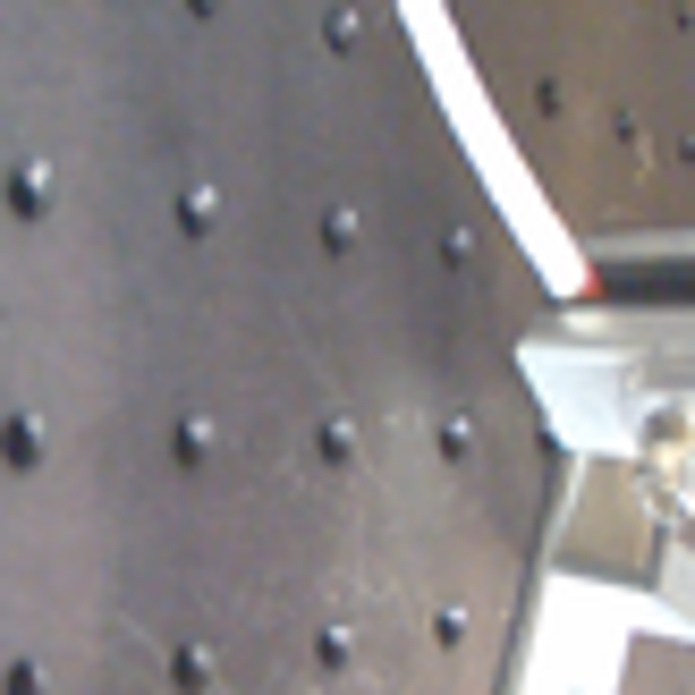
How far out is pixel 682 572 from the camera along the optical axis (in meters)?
0.15

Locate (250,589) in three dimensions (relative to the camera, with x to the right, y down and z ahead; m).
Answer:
(-0.014, 0.027, 0.129)

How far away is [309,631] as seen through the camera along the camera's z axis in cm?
13.5

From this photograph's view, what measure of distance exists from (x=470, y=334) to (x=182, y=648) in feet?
0.21

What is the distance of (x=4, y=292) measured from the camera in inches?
4.28

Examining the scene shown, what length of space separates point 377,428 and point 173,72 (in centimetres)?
5.3

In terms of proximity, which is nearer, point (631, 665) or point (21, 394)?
point (21, 394)

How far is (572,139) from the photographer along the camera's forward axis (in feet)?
0.56

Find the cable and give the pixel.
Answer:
(453, 80)

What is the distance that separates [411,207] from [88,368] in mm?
58

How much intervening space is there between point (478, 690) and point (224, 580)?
0.06 meters

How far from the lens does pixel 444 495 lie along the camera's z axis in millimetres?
151

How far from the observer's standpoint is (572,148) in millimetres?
171

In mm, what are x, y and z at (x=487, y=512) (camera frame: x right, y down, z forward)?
(25, 22, 156)

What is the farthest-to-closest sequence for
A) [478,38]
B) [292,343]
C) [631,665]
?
[631,665], [478,38], [292,343]

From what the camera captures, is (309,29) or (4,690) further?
(309,29)

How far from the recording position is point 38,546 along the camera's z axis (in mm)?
111

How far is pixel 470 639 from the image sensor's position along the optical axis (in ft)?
0.50
